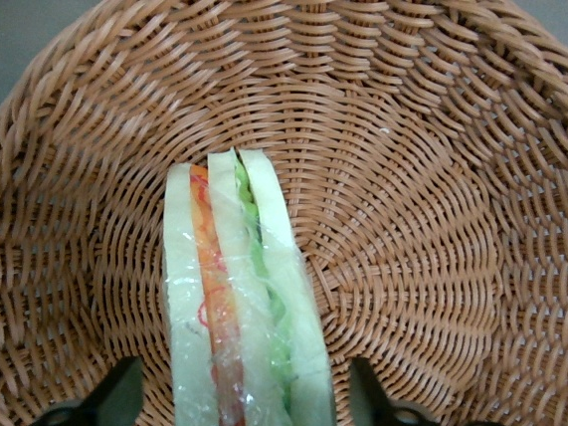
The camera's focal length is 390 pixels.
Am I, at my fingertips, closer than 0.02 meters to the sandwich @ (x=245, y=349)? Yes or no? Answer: no
